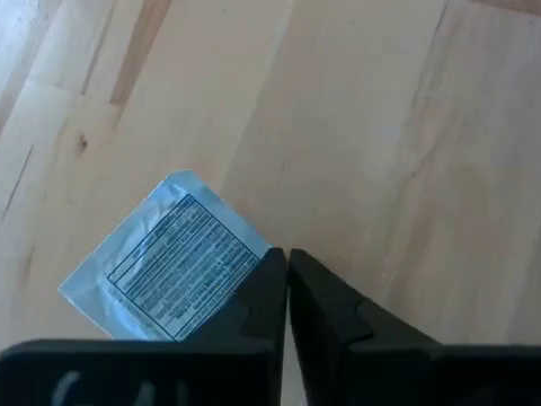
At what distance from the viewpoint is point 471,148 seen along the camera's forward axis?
0.334ft

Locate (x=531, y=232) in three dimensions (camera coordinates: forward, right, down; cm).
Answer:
(9.7, 6.8, 0.8)

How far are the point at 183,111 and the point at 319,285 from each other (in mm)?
70

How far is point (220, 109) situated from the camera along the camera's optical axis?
0.114 meters

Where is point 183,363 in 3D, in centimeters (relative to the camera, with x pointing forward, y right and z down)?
(3.4, -0.8, 1.5)

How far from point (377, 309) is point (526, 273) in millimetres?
53

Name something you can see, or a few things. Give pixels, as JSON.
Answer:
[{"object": "square blue-printed packet", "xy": [166, 262]}]

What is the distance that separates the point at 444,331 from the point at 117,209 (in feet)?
0.333

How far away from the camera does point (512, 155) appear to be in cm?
10.0

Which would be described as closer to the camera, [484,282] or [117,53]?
[484,282]

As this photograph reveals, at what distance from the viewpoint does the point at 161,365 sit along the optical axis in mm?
34

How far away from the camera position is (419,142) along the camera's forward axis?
104 mm

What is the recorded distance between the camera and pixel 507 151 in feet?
0.329

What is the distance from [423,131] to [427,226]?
0.027m

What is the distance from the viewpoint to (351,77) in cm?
11.0

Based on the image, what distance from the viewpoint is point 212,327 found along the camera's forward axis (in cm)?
6.1

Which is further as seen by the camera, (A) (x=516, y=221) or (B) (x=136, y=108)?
(B) (x=136, y=108)
